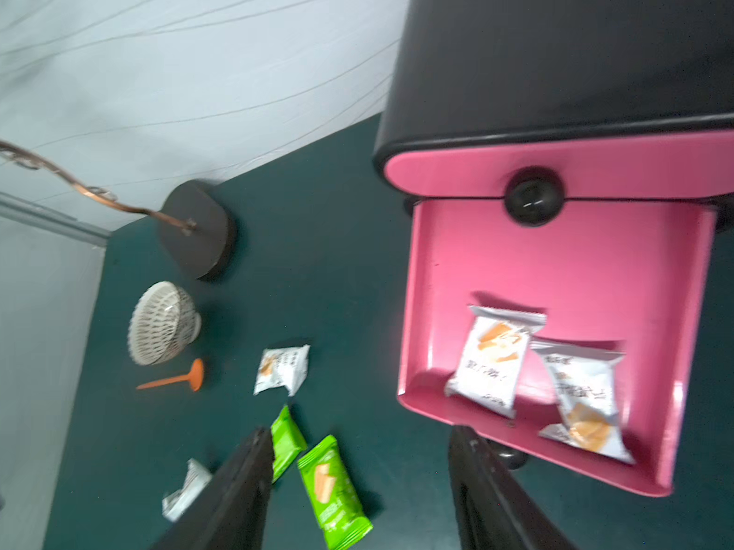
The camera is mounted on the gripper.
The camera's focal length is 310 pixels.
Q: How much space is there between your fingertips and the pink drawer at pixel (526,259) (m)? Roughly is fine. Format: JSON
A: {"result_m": 0.21}
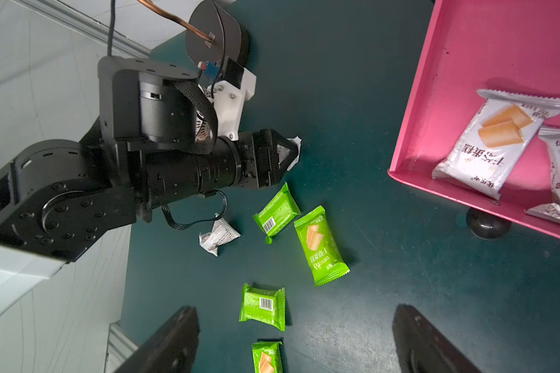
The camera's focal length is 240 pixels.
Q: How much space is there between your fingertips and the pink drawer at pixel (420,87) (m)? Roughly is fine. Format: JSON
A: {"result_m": 0.21}
